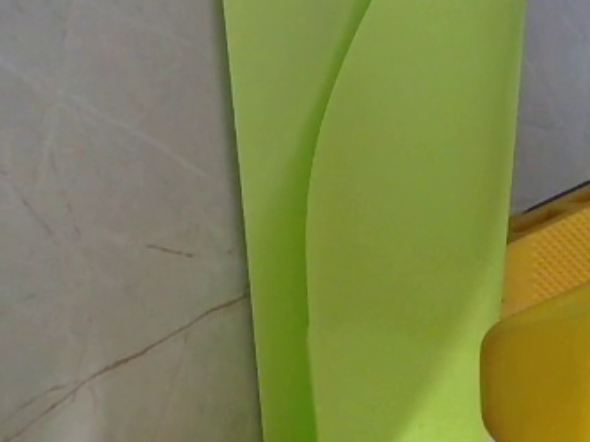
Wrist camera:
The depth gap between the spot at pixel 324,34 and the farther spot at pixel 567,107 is 6.5 cm.
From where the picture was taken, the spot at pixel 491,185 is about 11.8 cm away.
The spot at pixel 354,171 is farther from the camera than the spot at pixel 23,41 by 3.1 cm.
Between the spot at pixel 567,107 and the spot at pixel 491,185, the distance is 6.2 cm.
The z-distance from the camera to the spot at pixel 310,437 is 9.7 cm.
